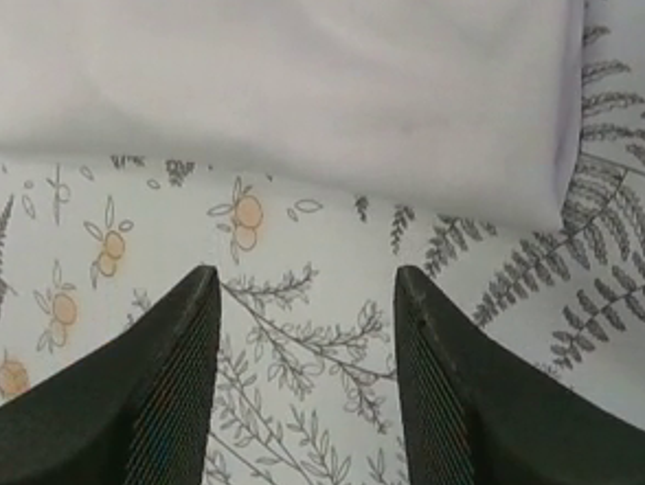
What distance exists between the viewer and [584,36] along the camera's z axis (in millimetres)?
195

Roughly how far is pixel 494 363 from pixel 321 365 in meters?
0.149

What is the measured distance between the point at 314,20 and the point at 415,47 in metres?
0.028

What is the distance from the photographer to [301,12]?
0.211 metres

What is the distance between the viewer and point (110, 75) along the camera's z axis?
0.246 metres

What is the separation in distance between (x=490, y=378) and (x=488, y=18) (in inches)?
4.51

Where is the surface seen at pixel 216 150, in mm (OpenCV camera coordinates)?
(-28, -25, 227)

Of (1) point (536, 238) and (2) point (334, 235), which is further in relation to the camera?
(2) point (334, 235)

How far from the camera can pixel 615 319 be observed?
0.199m

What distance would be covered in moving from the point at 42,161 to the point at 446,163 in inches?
6.76

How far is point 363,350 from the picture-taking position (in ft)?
0.784

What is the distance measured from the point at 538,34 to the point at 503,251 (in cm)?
5.4

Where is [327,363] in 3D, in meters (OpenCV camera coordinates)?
(0.001, 0.033, 0.246)

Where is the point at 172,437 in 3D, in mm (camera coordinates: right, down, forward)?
(-17, 22, 100)

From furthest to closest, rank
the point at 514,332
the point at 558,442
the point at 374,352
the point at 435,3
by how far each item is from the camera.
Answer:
the point at 374,352 > the point at 514,332 > the point at 435,3 > the point at 558,442

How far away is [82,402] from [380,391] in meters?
0.156

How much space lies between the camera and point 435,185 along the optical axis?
0.202m

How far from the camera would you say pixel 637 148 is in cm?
19.1

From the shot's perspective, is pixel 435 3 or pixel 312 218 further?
pixel 312 218

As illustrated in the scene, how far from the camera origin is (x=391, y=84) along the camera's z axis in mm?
202

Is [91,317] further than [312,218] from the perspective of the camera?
Yes

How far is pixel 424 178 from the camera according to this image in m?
0.203

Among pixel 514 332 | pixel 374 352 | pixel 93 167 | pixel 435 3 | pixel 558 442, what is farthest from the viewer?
pixel 93 167
